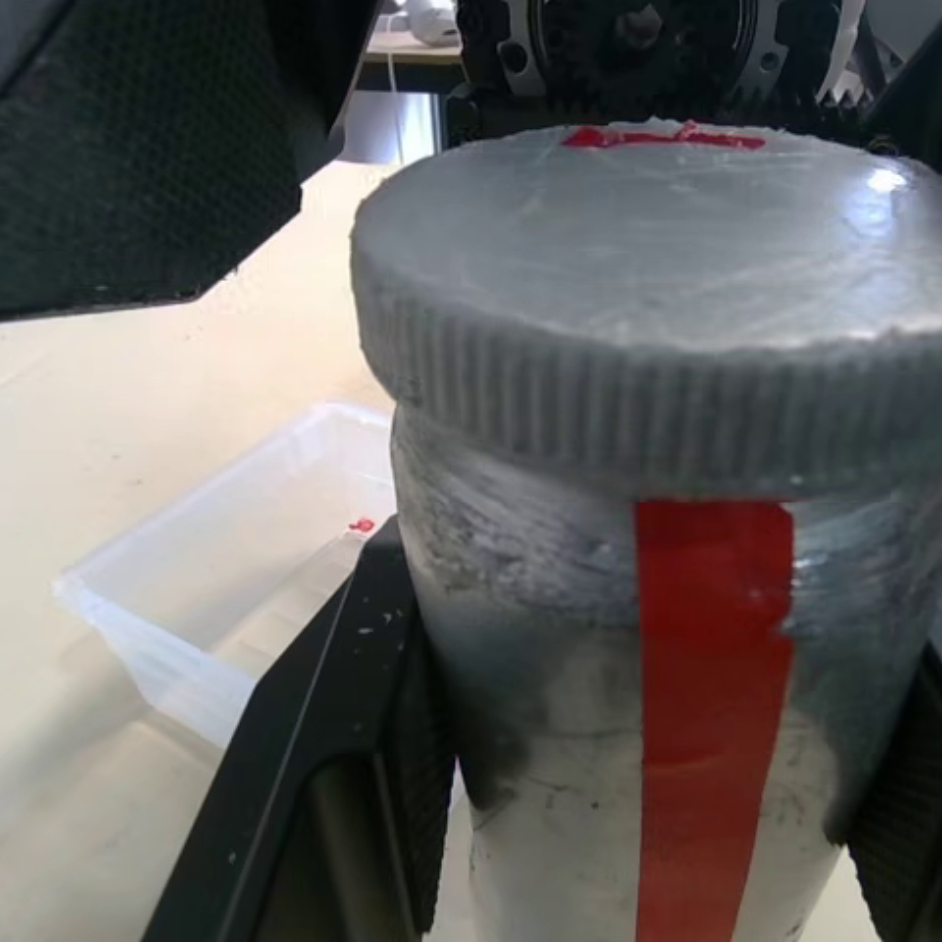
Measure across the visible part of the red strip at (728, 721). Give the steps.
True size ≈ 1.0 cm
Edges: (644, 721), (780, 721)
Apparent size = 780 - 644 = 136 px
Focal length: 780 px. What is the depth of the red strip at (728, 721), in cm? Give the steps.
Distance from the camera = focal length × true size / apparent size = 780 × 1.0 / 136 = 5.7 cm
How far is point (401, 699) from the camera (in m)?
0.06
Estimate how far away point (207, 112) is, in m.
0.06
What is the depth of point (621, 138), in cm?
6.9
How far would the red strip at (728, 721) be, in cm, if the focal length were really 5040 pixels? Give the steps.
Distance from the camera = focal length × true size / apparent size = 5040 × 1.0 / 136 = 37.1 cm
